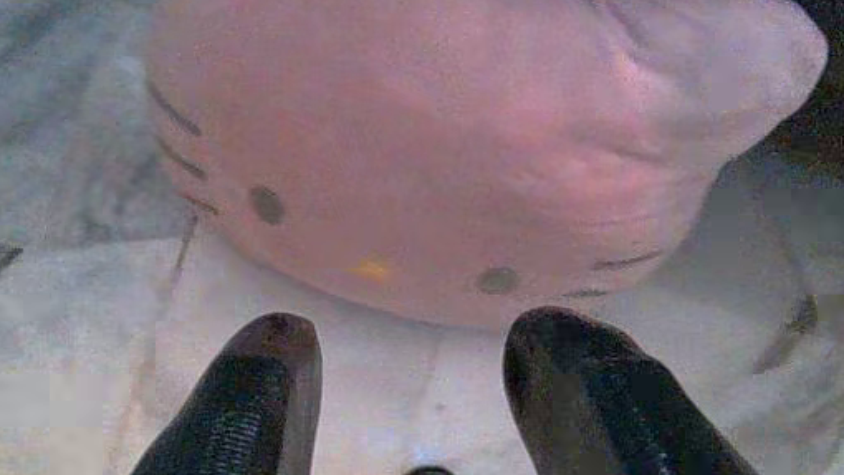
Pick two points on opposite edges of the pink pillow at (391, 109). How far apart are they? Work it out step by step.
True span: about 42.3 cm
Edges: (151, 58), (714, 178)
Span in the image = sqrt((714 - 151)^2 + (178 - 58)^2) = 576 px
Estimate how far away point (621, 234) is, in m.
0.486
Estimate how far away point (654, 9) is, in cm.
39.2
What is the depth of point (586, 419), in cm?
7.2
